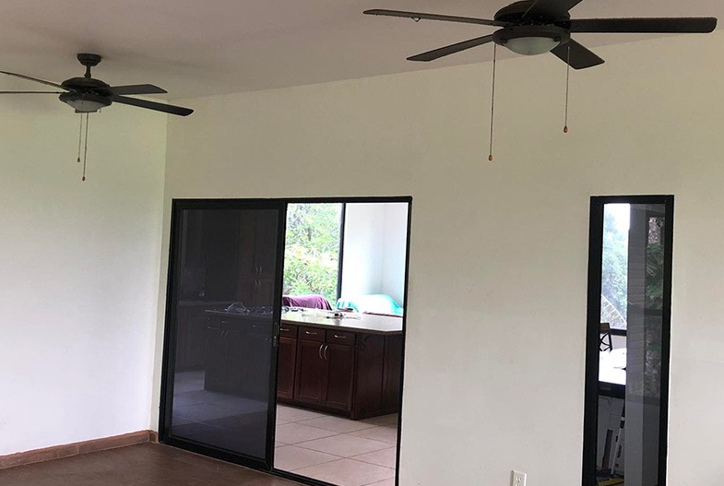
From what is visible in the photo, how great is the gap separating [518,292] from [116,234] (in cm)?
355

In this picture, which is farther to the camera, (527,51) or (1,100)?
(1,100)

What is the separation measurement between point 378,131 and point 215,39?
1301 millimetres

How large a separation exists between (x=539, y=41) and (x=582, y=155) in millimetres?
1546

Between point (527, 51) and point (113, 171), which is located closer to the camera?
point (527, 51)

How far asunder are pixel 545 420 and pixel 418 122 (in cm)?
203

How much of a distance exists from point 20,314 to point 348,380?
308 centimetres

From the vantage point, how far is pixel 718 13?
11.7ft

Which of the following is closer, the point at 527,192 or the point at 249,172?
the point at 527,192

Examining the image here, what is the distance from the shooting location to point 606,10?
365cm

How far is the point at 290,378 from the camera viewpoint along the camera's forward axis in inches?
329

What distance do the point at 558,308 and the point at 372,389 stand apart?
3.81m

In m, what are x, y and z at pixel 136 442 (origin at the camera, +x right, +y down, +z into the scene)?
(-1.84, 1.62, 6.73)

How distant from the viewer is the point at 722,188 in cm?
381

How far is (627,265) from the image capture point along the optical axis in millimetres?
4181

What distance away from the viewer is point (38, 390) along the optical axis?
6116 millimetres

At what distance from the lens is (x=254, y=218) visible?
6226mm

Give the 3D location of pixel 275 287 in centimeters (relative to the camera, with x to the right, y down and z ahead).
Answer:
(-66, 33, 614)

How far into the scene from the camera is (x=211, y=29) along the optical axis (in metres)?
4.38

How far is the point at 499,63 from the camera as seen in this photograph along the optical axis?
185 inches

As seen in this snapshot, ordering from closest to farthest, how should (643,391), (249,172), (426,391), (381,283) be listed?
(643,391)
(426,391)
(249,172)
(381,283)

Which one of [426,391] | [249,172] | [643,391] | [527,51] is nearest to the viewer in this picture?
[527,51]

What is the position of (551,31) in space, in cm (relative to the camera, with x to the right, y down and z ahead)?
(71, -79, 287)
